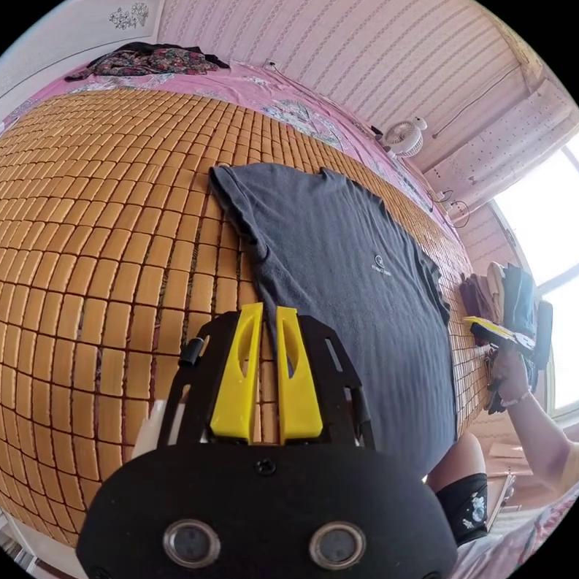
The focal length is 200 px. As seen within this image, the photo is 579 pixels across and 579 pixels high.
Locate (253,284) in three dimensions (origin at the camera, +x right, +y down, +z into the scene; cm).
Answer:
(-4.4, -0.7, 25.4)

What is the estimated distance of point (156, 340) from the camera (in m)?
0.17

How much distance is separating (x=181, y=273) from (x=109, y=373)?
0.13 meters

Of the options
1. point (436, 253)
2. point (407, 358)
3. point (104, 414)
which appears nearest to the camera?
point (104, 414)

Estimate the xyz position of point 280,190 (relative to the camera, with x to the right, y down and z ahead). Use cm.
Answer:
(-1.4, -18.0, 35.0)

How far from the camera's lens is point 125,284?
17.6cm

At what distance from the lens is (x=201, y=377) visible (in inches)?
2.77

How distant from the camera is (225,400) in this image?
0.211 ft

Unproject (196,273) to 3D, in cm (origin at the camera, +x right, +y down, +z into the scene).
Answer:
(-10.8, -2.0, 22.2)

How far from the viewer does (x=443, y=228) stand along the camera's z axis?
1.08 m

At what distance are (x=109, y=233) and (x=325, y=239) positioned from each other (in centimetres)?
33.2

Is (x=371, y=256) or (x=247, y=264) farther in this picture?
(x=371, y=256)

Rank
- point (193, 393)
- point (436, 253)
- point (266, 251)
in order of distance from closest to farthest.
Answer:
point (193, 393), point (266, 251), point (436, 253)

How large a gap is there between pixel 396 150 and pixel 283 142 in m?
1.03

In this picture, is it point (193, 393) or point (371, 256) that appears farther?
point (371, 256)

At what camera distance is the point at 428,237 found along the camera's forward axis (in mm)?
768

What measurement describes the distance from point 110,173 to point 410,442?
2.280 feet

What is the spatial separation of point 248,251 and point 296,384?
0.21 metres

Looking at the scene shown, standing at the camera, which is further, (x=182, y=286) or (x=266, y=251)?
(x=266, y=251)

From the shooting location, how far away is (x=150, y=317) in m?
0.18

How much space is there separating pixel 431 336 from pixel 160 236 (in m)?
0.59

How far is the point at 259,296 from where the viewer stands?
248mm

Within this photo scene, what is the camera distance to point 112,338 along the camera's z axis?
15.0cm
